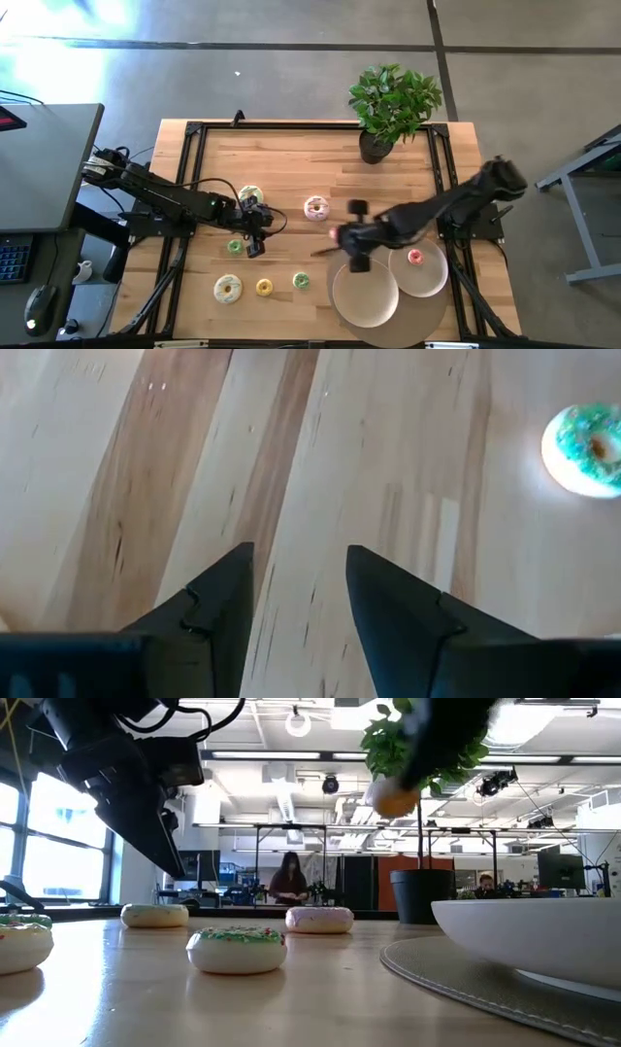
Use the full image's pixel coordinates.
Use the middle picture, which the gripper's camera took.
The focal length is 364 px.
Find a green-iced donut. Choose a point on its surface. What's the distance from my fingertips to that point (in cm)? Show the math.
Where the fingertips would meet: pixel (309, 563), depth ~ 11.0 cm
Green-iced donut: pixel (589, 451), depth ~ 18.5 cm
Ahead = object depth - fingertip depth = 18.5 - 11.0 = 7.5 cm
Right of the fingertips ~ 15.1 cm
Down from the fingertips ~ -4.4 cm
Straight-line distance = sqrt(ahead**2 + right**2 + down**2) = sqrt(7.5**2 + 15.1**2 + (-4.4)**2) = 17.4 cm
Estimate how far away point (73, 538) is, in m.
0.167
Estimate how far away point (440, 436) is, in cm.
19.8
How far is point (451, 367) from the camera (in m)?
0.209
